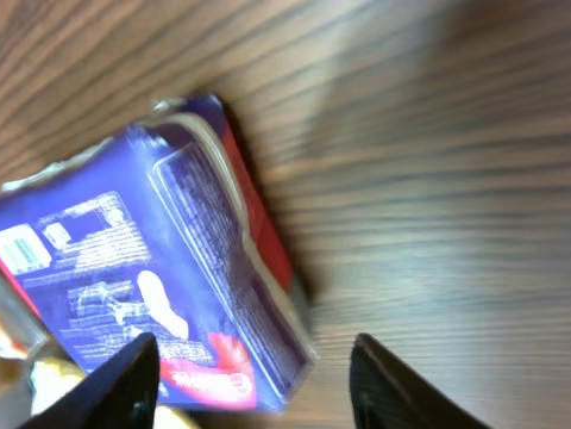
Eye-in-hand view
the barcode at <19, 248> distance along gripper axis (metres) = 0.07
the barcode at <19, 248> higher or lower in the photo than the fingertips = higher
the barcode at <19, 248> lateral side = left
